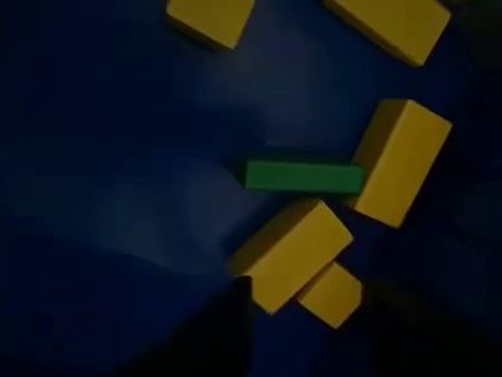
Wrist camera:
**Question:** how wide is the yellow rectangular toy block at (332, 295), more than 0.06 m?
a) Yes
b) No
**Answer:** b) No

**Question:** The yellow rectangular toy block at (332, 295) — depth?
a) 0.34 m
b) 0.21 m
c) 0.57 m
d) 0.93 m
**Answer:** b) 0.21 m

**Question:** Camera-to-green block at (271, 176) range?
a) 0.84 m
b) 0.18 m
c) 0.09 m
d) 0.39 m
**Answer:** b) 0.18 m

